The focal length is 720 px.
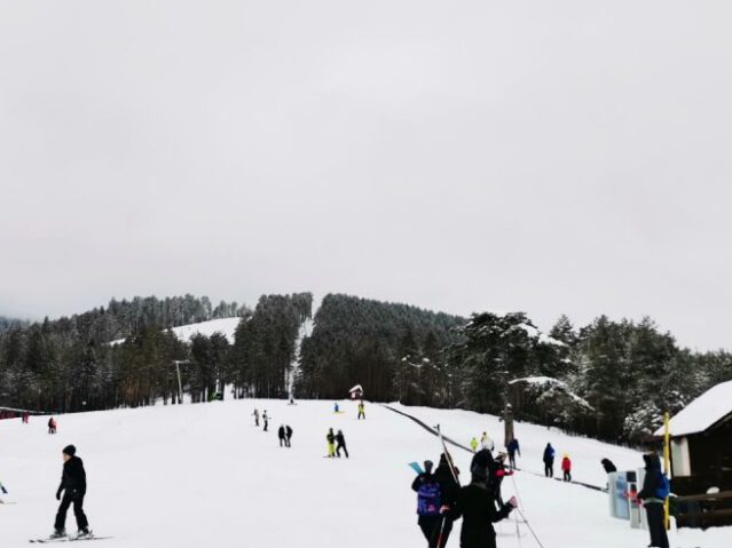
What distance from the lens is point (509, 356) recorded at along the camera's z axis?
157 feet

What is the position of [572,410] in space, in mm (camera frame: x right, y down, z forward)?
(13954, 9299, 49844)

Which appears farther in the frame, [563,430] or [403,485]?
[563,430]

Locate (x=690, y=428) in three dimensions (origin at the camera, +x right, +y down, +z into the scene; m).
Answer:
(10.40, 5.00, 23.89)

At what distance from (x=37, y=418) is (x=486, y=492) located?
77554 mm

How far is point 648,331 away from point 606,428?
11.5 m

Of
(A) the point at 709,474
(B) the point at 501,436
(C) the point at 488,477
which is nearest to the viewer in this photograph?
(C) the point at 488,477

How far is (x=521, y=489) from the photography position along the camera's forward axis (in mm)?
28499

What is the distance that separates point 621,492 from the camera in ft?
71.3

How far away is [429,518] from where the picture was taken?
9819mm

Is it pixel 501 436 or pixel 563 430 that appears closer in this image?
pixel 501 436

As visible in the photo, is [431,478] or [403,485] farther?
[403,485]

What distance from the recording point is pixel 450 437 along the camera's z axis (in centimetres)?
5077

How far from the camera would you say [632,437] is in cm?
7180

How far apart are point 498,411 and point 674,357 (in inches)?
1009

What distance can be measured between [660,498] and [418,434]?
34.5 meters

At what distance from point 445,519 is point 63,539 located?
7.62m

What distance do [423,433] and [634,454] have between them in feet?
60.9

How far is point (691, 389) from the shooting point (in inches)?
2857

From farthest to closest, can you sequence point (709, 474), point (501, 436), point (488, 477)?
point (501, 436) > point (709, 474) > point (488, 477)

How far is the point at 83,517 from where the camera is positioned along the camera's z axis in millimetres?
13015

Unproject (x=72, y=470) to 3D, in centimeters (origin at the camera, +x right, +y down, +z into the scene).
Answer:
(-551, 370, 1304)

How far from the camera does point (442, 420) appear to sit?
6039 cm
